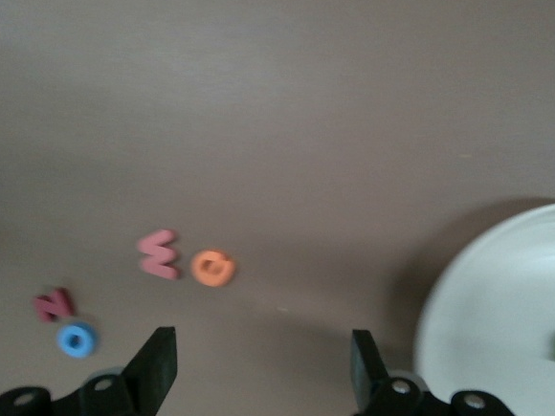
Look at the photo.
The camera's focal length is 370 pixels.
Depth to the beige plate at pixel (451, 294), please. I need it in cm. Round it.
23cm

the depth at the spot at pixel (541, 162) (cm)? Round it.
24cm

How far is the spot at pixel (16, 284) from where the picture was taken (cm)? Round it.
29cm

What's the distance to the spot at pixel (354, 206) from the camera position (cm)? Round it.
25cm

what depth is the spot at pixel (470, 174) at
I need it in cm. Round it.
24cm

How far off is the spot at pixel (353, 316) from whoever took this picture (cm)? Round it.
26cm

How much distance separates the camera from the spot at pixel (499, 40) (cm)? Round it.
23cm

